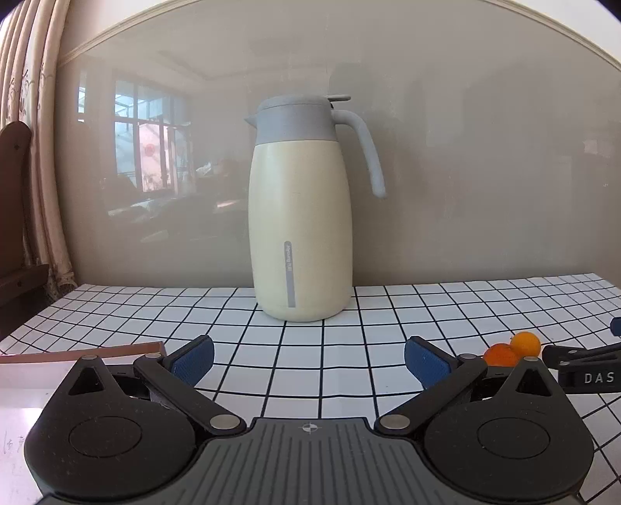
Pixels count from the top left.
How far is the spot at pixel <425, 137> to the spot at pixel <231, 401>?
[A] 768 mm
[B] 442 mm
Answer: B
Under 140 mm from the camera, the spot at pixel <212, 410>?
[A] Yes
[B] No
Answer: A
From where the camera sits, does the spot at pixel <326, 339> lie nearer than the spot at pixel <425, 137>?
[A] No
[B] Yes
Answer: B
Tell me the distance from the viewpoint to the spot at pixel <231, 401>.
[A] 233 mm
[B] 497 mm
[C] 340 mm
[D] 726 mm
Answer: A
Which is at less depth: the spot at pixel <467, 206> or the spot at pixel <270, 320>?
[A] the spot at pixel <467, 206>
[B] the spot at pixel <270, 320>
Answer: B
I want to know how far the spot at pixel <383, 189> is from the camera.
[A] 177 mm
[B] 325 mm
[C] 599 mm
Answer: B
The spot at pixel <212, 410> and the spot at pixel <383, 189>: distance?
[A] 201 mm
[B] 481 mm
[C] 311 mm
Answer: C
